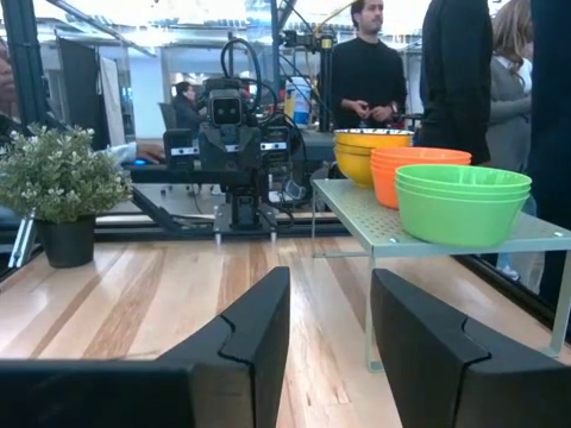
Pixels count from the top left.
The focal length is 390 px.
Input: sideways move needed to align with the green mini bowl at (441,194) in centimeters?
Output: right by 11.7cm
Input: What forward advance puts the fingertips level with the green mini bowl at (441,194) in centimeters?
Output: 22.4cm
